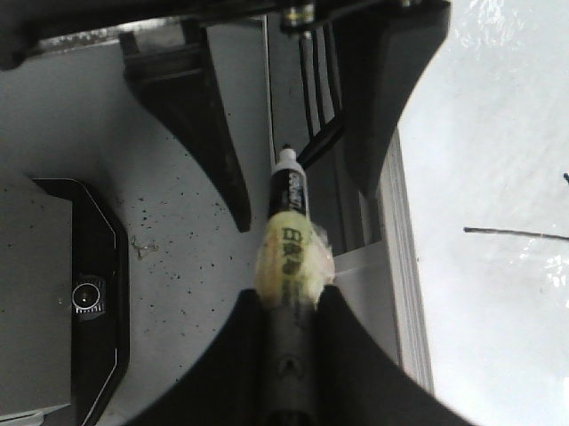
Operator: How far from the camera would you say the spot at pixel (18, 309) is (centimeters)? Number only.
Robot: 62.3
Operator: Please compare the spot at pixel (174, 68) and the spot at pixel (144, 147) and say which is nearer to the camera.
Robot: spot at pixel (174, 68)
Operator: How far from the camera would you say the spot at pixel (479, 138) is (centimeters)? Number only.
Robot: 28.2
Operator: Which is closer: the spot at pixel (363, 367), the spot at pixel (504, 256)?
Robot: spot at pixel (363, 367)
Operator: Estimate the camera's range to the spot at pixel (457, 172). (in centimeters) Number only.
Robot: 28.7
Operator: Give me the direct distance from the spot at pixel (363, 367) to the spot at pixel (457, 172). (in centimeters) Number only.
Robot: 23.9
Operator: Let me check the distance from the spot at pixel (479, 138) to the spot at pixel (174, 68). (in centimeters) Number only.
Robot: 22.9
